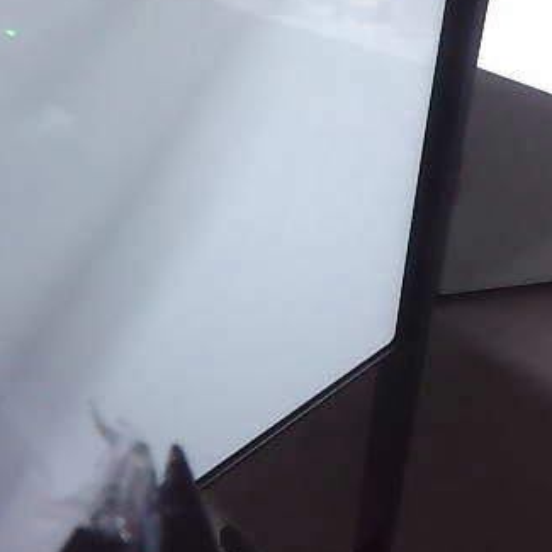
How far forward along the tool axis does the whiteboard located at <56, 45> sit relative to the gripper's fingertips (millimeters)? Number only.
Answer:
284
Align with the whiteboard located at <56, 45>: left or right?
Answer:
left
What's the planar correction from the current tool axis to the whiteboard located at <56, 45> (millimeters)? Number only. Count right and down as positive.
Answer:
-75, 48
